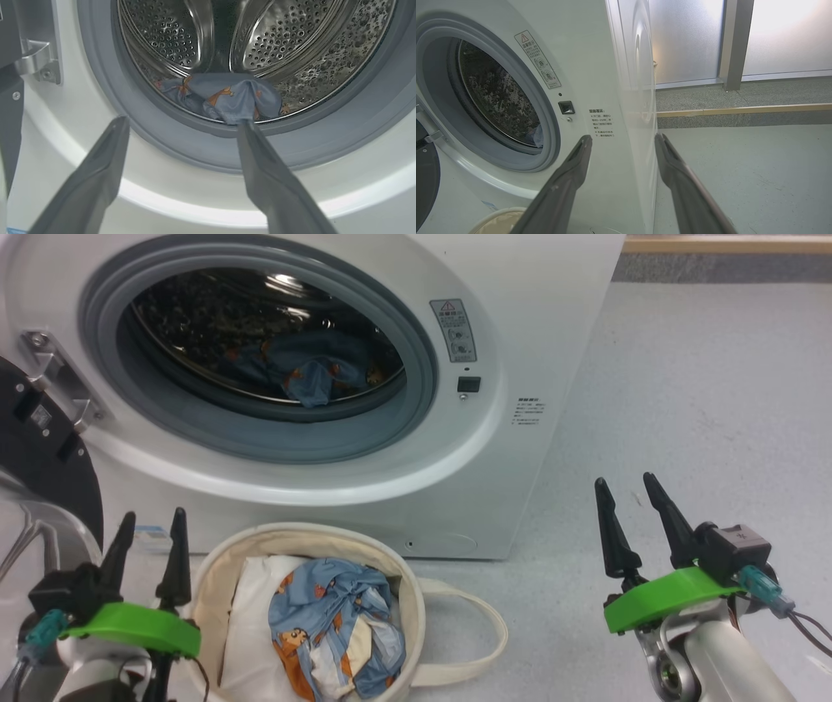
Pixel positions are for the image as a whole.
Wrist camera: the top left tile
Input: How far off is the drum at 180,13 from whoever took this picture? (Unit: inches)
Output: Depth: 23.5 in.
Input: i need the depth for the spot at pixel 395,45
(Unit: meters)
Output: The spot at pixel 395,45 sits about 0.288 m away.
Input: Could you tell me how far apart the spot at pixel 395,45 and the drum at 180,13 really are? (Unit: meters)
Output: About 0.430 m apart.
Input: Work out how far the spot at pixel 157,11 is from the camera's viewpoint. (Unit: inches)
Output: Around 23.3 in.
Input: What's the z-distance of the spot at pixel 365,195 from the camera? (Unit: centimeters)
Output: Approximately 35.9 cm.
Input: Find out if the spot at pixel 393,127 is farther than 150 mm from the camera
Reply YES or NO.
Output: YES
